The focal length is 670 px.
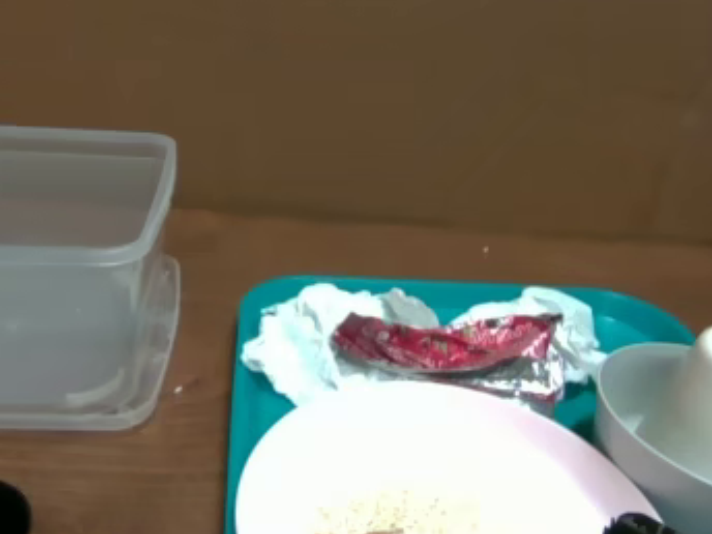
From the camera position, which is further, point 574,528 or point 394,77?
point 394,77

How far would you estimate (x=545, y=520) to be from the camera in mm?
312

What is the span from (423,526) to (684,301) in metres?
0.35

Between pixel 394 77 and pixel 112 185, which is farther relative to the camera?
pixel 394 77

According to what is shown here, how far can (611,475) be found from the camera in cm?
31.6

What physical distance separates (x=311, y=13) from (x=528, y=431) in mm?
366

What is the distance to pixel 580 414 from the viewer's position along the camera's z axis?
393 mm

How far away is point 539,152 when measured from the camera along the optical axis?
0.61 m

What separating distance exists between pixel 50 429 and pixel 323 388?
0.15 meters

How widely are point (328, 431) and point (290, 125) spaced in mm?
327

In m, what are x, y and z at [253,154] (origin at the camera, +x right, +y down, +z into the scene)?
(-0.091, -0.098, 0.588)

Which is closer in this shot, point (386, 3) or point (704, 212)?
point (386, 3)

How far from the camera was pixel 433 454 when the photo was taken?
0.33 meters

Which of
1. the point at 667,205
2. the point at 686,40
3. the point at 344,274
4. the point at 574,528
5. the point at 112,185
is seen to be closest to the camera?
the point at 574,528

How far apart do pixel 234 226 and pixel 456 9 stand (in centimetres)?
25.0

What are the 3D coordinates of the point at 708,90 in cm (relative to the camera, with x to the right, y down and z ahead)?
(29.2, -14.7, 60.2)

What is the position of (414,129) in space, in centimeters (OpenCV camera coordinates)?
(4.8, -11.7, 59.0)

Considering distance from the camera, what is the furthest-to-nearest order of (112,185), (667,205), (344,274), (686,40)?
(667,205) > (686,40) > (344,274) > (112,185)

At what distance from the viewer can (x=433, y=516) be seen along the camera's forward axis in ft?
1.00

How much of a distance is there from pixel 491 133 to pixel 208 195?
0.832ft

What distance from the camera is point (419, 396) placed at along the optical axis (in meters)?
0.35

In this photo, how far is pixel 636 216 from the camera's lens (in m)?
0.65

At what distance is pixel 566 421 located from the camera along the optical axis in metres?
0.39
